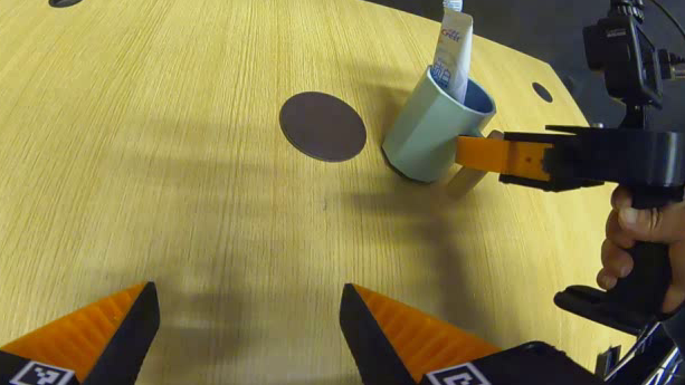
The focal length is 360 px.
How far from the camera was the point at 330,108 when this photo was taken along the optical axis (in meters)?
0.343

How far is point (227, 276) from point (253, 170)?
9.8 centimetres

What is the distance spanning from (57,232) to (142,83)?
6.91 inches

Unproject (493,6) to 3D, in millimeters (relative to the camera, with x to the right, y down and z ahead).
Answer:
(302, -358, 531)

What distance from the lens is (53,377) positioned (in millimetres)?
57

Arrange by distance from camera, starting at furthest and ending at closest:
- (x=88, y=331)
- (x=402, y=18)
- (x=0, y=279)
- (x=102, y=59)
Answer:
(x=402, y=18)
(x=102, y=59)
(x=0, y=279)
(x=88, y=331)

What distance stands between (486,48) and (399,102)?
0.339 meters

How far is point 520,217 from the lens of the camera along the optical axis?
367mm

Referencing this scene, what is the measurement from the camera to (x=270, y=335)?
218mm

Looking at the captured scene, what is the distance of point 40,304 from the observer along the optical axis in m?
0.160

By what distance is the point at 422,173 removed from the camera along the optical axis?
0.321 m

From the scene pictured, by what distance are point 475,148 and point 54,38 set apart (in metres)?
0.435

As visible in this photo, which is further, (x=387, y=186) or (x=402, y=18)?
(x=402, y=18)

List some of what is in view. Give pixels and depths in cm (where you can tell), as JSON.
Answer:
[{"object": "tube", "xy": [453, 49]}, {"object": "coaster", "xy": [324, 126], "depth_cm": 32.7}, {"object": "cup", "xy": [430, 127], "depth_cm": 28.4}]

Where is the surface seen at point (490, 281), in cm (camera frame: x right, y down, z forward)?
(14.2, 9.7, 30.9)

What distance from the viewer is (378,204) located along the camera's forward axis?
11.96 inches

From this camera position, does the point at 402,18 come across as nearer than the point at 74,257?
No

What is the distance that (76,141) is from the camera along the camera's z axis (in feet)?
0.731
